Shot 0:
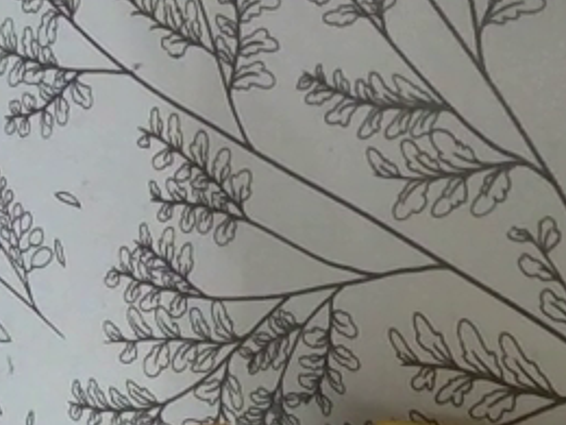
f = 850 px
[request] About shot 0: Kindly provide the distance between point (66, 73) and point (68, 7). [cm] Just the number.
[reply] 0.9
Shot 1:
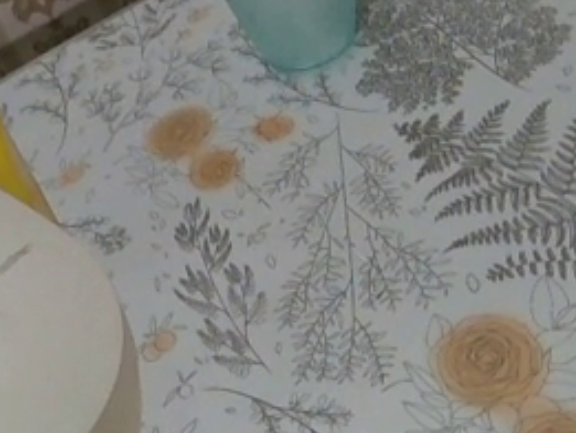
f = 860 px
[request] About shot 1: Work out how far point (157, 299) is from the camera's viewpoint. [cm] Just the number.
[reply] 41.3
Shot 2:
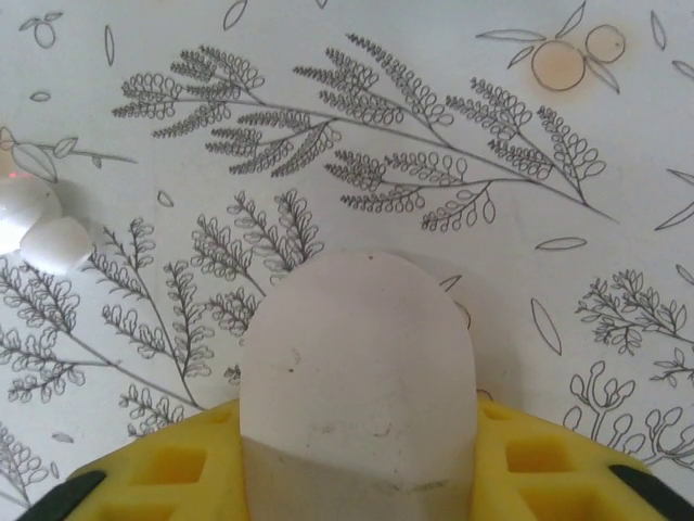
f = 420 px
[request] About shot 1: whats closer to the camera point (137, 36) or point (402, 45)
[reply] point (402, 45)
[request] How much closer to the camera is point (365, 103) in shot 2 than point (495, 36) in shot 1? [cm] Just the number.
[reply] 37.4
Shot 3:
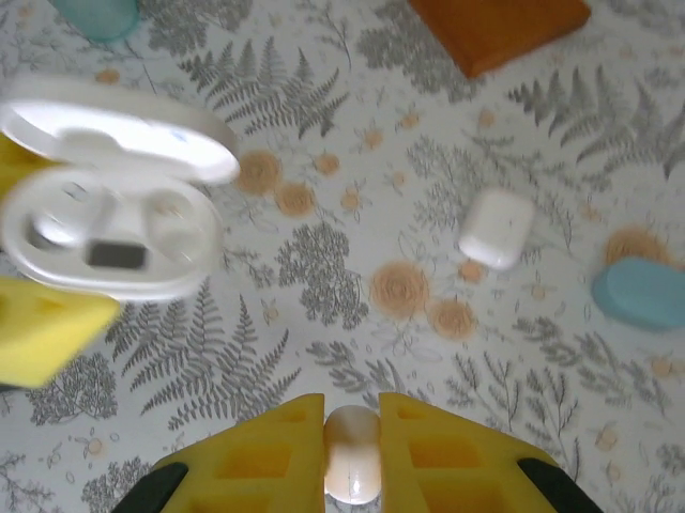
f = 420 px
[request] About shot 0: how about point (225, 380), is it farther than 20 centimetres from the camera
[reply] No.
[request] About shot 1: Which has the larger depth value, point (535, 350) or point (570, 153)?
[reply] point (570, 153)
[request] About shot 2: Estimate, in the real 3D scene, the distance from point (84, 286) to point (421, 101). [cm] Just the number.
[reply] 8.6
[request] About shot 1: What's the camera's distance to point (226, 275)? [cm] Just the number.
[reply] 41.2
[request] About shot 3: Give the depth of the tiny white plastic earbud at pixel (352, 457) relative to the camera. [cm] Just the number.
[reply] 8.6
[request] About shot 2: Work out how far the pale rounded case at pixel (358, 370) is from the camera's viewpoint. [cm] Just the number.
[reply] 7.3
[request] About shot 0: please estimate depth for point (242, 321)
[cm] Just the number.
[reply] 10.5
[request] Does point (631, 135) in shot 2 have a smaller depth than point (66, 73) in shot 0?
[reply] Yes.
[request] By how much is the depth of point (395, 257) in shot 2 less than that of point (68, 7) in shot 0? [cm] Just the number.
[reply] 3.7
